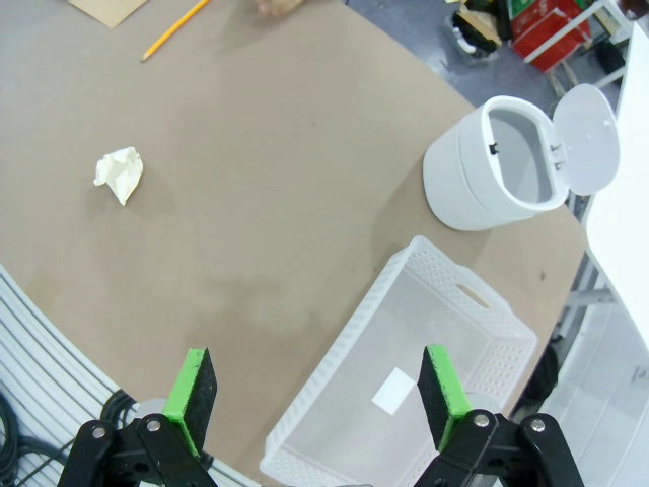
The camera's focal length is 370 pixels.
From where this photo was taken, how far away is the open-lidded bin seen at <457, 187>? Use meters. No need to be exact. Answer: Approx. 0.40 m
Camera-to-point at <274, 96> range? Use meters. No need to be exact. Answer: Approx. 0.43 m
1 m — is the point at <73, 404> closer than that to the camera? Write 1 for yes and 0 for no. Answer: 1
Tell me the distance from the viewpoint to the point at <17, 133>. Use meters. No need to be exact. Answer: Approx. 0.35 m
